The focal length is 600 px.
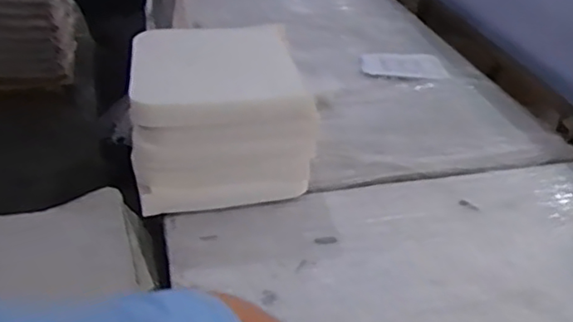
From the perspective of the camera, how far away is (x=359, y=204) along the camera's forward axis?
1.523 metres

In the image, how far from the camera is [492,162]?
67.07 inches

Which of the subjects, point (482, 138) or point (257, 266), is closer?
point (257, 266)

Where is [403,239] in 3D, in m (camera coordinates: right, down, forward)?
(0.274, 0.184, 1.411)

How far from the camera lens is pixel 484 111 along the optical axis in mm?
1966

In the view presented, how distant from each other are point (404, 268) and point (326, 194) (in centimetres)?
31.1

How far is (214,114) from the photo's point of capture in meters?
1.351

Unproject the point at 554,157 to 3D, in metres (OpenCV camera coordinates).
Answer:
(0.762, -0.011, 1.713)

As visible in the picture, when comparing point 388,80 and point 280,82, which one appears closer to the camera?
point 280,82

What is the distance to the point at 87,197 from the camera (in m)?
1.598

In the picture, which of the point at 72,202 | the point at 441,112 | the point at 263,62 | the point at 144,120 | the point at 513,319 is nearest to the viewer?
the point at 513,319

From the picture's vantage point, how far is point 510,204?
1.533 meters

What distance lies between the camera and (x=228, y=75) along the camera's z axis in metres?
1.763

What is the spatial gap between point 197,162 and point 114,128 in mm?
763

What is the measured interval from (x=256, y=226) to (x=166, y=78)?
0.571m

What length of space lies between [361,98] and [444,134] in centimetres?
31.8

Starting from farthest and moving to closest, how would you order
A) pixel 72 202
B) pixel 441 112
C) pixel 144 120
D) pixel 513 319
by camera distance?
pixel 441 112 > pixel 72 202 > pixel 144 120 > pixel 513 319

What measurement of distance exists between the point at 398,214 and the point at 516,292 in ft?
1.118

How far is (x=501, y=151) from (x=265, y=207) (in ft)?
2.443

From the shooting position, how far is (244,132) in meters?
1.388

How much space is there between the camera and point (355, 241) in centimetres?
139.6

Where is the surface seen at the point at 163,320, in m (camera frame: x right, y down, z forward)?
(-0.073, 0.095, 0.358)

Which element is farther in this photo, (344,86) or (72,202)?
(344,86)
